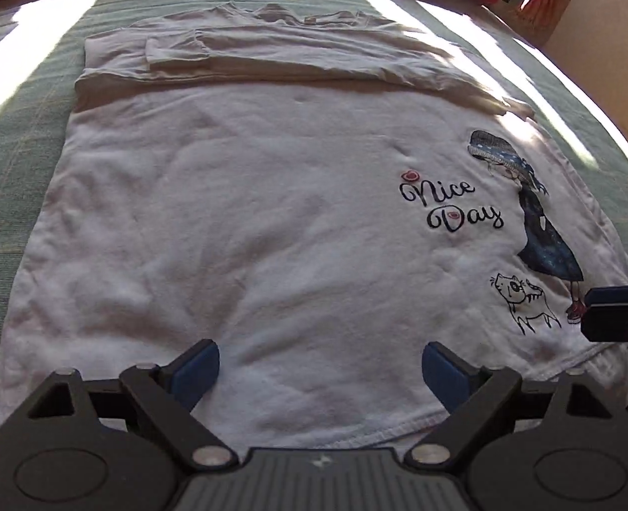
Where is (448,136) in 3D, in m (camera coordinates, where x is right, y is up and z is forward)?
(0.112, 0.100, 0.288)

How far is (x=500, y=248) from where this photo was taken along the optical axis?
8.94 inches

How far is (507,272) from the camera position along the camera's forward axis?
0.709 ft

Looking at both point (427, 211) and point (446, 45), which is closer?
point (427, 211)

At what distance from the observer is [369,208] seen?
0.223m

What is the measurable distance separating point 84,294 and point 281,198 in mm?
119

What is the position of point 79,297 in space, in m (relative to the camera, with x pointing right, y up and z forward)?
(-0.111, -0.019, 0.150)

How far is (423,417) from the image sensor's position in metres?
0.157

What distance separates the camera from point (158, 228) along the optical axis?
18.3 centimetres

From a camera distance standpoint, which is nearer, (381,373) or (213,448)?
(213,448)

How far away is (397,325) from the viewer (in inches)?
7.11

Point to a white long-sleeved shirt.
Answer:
(250,221)

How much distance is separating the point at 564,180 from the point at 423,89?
0.548 ft

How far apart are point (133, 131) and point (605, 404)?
10.77 inches

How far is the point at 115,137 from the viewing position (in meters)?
0.214

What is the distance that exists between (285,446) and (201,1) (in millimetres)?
520

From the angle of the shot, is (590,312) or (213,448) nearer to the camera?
(213,448)

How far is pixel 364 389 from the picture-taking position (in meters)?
0.159
